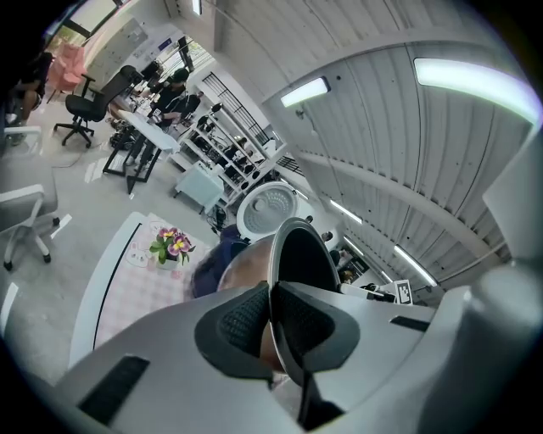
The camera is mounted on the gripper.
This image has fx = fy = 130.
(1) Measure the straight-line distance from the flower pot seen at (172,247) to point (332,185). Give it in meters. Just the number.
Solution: 4.073
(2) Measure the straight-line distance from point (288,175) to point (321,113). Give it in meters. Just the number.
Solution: 3.034
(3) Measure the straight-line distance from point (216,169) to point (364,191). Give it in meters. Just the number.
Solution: 3.086
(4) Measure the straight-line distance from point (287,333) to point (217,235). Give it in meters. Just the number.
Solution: 2.330
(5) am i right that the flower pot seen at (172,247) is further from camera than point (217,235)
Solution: no
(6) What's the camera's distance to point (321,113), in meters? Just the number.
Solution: 1.842
